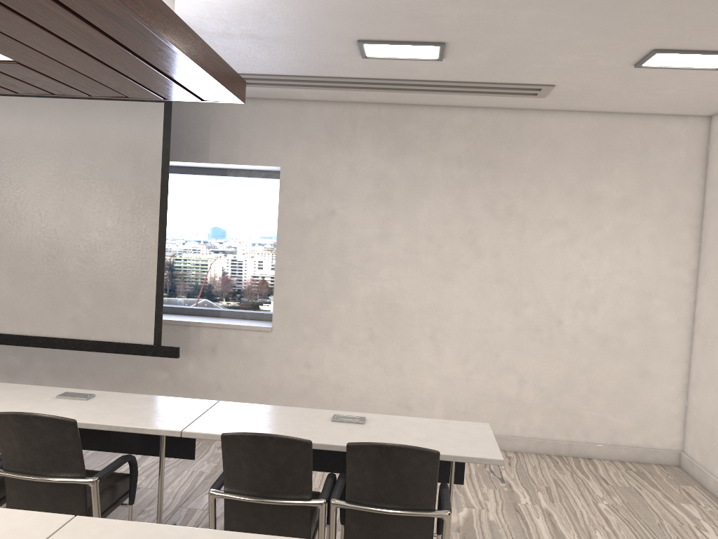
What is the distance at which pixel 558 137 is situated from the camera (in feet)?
17.2

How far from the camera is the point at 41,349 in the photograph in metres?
5.75

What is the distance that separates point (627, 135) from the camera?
5200 mm

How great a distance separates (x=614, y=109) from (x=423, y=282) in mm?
2113

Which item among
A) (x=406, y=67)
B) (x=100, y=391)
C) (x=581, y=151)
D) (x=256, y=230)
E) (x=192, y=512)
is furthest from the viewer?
(x=256, y=230)

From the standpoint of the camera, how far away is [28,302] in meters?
5.06

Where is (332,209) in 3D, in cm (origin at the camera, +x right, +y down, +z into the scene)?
(-24, -53, 545)

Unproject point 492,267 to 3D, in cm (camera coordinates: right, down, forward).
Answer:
(115, -2, 534)

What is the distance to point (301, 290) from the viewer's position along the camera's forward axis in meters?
5.50

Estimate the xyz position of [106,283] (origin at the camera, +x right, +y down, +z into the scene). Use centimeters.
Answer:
(-203, 11, 500)

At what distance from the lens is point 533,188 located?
208 inches

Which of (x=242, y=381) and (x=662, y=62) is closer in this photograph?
(x=662, y=62)

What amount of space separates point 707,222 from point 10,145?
224 inches

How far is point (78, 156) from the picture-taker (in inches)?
196

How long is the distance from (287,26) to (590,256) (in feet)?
10.5

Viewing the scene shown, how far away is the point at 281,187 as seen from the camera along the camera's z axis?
18.0 feet

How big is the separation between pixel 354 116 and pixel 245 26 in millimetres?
1911

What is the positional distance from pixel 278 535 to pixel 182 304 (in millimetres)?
3762

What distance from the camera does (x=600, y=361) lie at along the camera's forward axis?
17.4ft

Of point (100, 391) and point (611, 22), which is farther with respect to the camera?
point (100, 391)

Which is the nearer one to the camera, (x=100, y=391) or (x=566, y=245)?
(x=100, y=391)

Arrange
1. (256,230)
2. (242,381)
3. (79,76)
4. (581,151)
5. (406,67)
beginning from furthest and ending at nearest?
(256,230) → (242,381) → (581,151) → (406,67) → (79,76)

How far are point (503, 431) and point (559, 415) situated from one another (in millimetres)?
493
